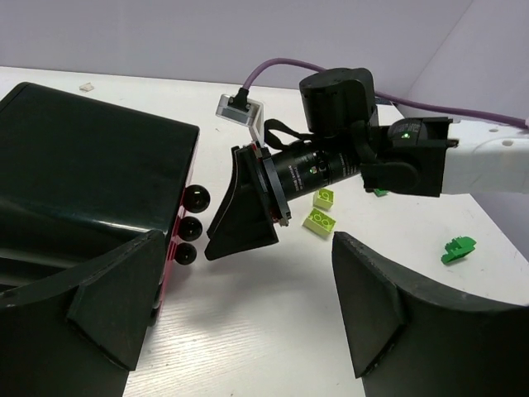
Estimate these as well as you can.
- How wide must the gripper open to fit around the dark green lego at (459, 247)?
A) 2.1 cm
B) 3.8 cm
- B
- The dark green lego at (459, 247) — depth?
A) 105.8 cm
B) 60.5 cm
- B
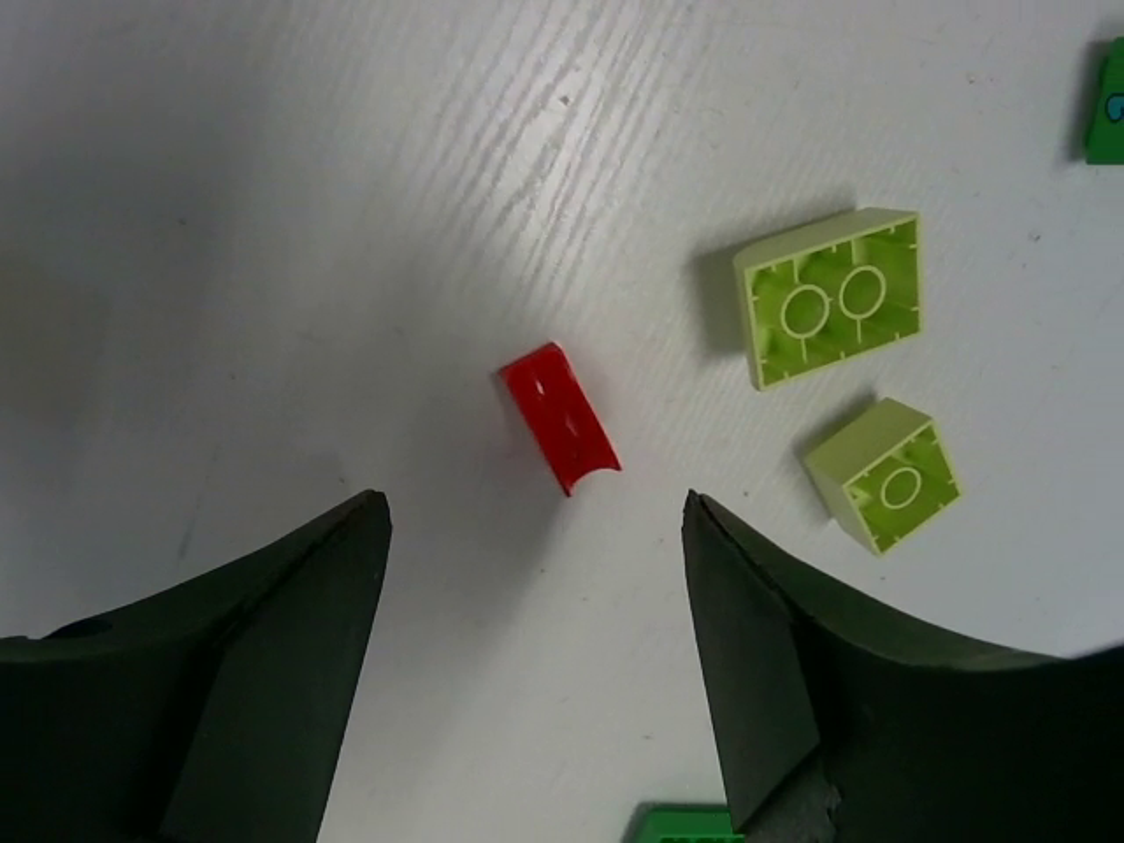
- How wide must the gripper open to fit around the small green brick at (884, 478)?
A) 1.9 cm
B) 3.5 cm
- B
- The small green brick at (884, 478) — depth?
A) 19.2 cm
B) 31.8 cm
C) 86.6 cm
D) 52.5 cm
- A
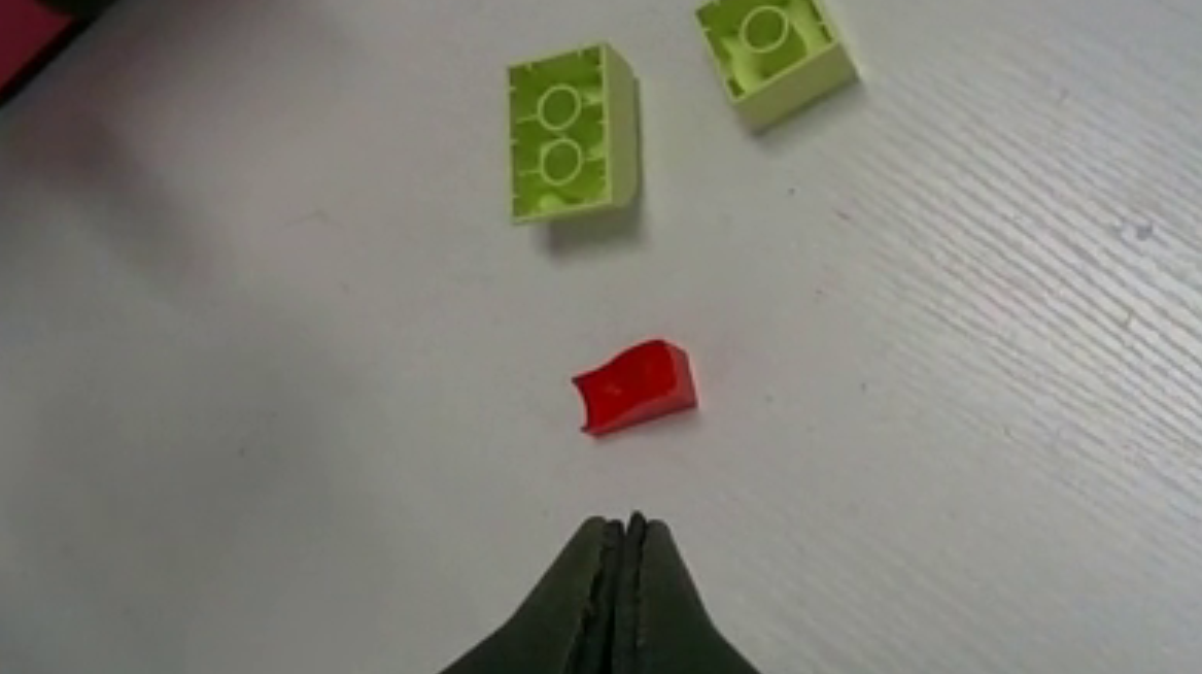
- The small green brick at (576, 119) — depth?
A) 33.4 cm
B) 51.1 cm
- A
